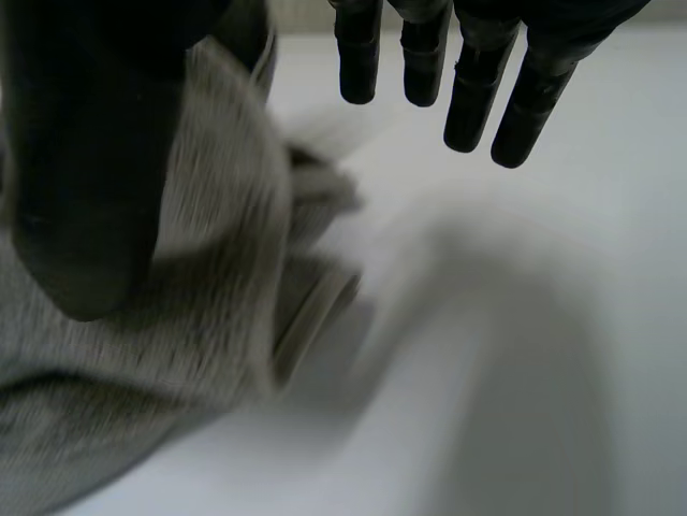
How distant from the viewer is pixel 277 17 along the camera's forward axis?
85.8 centimetres

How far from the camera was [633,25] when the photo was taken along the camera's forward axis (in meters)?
0.54

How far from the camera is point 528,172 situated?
31.3cm

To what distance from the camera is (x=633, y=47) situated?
18.92 inches

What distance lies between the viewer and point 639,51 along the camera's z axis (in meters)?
0.47

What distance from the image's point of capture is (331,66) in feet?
1.95

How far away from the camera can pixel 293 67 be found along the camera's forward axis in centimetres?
62.3
